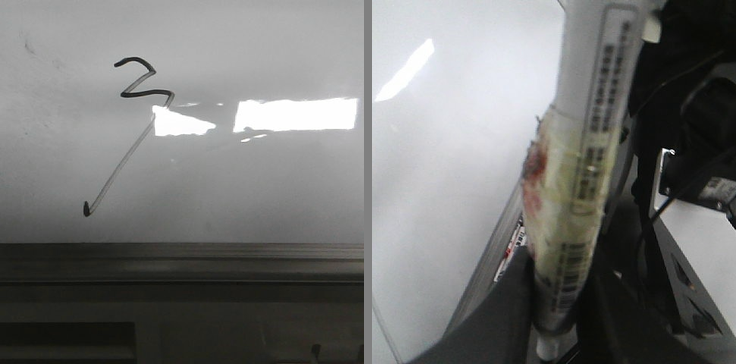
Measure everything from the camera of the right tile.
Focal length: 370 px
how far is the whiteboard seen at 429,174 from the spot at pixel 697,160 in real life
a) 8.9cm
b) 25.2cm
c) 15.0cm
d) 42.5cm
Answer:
b) 25.2cm
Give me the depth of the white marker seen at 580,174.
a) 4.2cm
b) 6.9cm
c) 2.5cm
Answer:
b) 6.9cm
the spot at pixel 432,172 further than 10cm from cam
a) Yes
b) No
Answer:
a) Yes
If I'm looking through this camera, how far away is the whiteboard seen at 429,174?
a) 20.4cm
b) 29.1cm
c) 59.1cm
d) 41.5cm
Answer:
b) 29.1cm
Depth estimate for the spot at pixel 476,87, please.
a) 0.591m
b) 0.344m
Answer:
b) 0.344m
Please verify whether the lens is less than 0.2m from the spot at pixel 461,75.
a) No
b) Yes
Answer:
a) No
